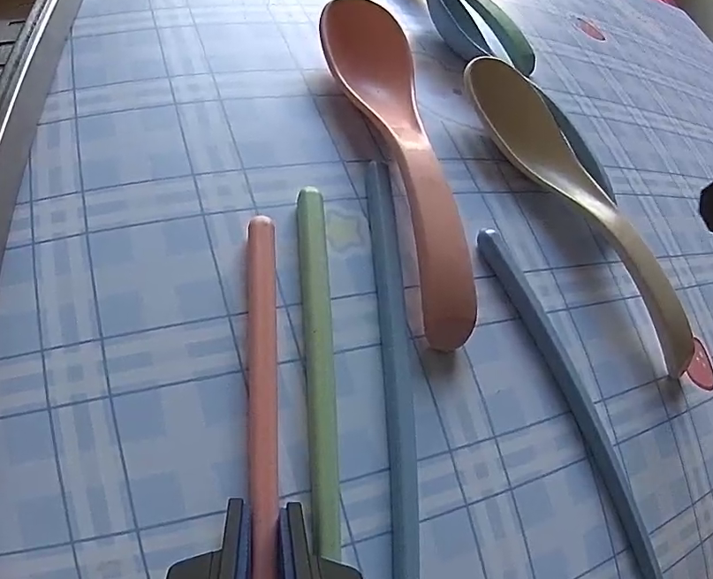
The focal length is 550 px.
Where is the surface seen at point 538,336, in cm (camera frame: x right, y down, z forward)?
(6.1, 1.4, 17.4)

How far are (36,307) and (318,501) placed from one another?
0.299 feet

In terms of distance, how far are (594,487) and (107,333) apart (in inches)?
6.12

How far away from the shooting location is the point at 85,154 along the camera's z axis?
156 mm

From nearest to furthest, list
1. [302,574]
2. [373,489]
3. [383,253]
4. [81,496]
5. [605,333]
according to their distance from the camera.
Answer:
[302,574] → [81,496] → [373,489] → [383,253] → [605,333]

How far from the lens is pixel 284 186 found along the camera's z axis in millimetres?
172

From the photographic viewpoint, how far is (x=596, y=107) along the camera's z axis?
0.274 metres

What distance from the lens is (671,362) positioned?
0.616 feet

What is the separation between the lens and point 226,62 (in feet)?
0.642

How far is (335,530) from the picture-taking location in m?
0.125

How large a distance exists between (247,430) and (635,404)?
141 millimetres

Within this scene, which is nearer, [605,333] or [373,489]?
[373,489]

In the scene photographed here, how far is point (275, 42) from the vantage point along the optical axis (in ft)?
0.689

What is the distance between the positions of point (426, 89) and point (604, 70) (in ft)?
0.544

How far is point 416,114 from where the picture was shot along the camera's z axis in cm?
19.1

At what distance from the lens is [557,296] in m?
0.189

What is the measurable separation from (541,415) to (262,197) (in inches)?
4.35

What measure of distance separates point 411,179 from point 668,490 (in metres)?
0.144

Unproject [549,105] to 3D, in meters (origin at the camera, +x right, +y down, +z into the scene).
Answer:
(0.084, -0.080, 0.215)

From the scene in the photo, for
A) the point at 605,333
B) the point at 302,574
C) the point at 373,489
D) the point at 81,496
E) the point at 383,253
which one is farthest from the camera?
the point at 605,333

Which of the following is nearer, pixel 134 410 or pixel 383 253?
pixel 134 410

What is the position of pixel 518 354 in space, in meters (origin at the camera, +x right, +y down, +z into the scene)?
(0.053, 0.020, 0.171)
